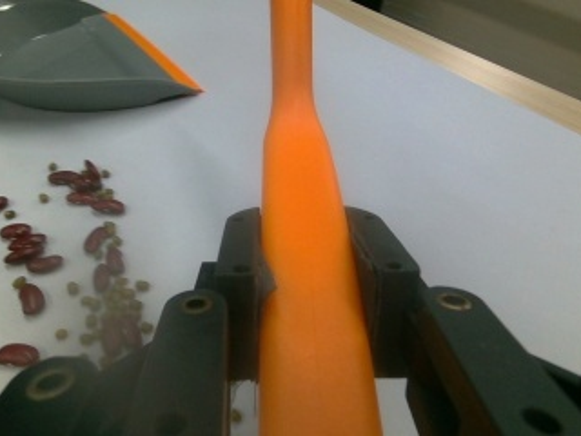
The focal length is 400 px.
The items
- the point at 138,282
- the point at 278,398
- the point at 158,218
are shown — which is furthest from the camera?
the point at 158,218

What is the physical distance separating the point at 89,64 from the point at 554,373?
1.147ft

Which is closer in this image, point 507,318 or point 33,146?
point 507,318

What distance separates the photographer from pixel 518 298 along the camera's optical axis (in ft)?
0.61

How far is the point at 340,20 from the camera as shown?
0.41 metres

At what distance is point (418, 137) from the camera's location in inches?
10.76

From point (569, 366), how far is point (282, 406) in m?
0.15

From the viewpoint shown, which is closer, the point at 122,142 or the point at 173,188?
the point at 173,188

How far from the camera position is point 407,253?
0.08m

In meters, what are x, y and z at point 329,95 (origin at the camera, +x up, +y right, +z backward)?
(0.094, 0.029, -0.305)

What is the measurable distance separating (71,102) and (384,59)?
25.8 centimetres

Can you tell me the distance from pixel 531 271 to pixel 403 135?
0.12m

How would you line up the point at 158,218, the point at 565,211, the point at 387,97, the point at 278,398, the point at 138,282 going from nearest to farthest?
the point at 278,398 < the point at 138,282 < the point at 158,218 < the point at 565,211 < the point at 387,97

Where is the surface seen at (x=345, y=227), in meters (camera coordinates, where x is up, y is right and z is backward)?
(-0.002, 0.013, -0.092)

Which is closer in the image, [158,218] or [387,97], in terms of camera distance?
[158,218]

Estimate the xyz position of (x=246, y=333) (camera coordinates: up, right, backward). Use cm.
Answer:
(-2.2, -0.9, -7.5)

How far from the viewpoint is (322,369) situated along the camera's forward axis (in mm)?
69

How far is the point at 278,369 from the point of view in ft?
0.23

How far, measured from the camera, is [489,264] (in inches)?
7.85

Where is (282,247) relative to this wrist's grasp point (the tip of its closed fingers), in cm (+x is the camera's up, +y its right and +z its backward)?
(0.0, -0.3, 2.7)

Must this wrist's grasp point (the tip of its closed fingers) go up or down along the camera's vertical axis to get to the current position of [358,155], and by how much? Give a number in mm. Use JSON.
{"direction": "up", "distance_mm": 46}

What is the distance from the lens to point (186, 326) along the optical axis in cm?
6.3

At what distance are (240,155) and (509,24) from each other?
4.337ft

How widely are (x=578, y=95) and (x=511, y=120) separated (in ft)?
3.74

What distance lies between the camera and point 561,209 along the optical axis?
0.763 feet

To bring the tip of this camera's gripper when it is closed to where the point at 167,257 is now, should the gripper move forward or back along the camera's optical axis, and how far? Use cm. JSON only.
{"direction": "forward", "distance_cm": 7.2}

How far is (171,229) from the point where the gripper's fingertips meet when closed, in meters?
0.10
